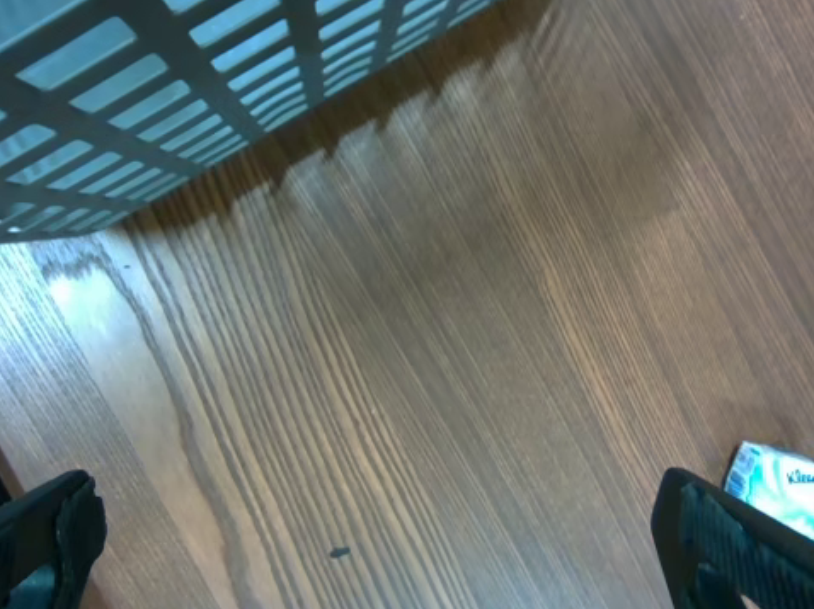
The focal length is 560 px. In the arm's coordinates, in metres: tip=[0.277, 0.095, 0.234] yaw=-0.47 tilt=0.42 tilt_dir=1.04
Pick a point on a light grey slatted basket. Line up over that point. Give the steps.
Light grey slatted basket: pixel (34, 109)
Going straight down, the gripper lands at: (367, 348)
Offset right in the image ≈ -0.084 m
Offset up in the image ≈ 0.082 m
Image right, in the arm's axes = (cos(yaw), sin(yaw)) = (cos(-0.47), sin(-0.47)) = (0.892, -0.453)
Image up, in the arm's axes = (-sin(yaw), cos(yaw)) = (0.453, 0.892)
Move = offset right * image right + offset up * image up = -0.084 * (0.892, -0.453) + 0.082 * (0.453, 0.892) = (-0.038, 0.111) m
New position = tip + move = (0.277, 0.095) + (-0.038, 0.111) = (0.239, 0.206) m
Length of the move = sqrt((-0.038)^2 + 0.111^2) = 0.117 m
Lined up before the move (within 0.02 m)? 0.117 >= 0.02, so no
